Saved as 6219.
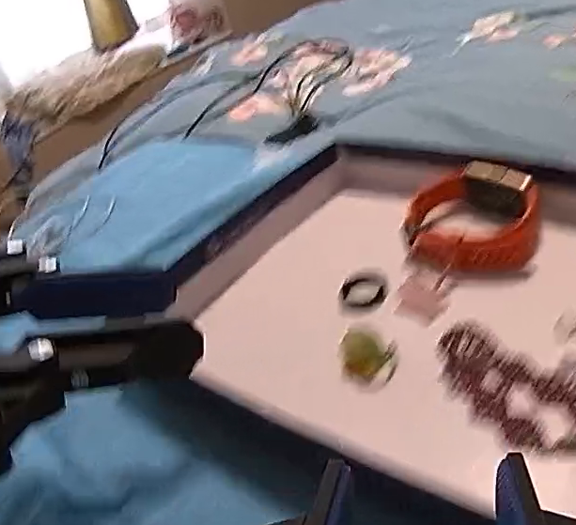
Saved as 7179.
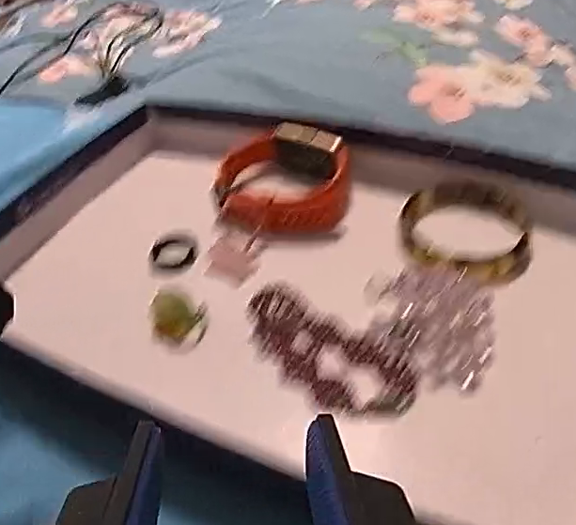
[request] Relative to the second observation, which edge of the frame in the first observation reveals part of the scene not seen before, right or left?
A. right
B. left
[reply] B
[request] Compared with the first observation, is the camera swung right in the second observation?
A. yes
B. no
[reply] A
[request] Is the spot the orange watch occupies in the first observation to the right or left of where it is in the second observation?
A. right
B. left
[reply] A
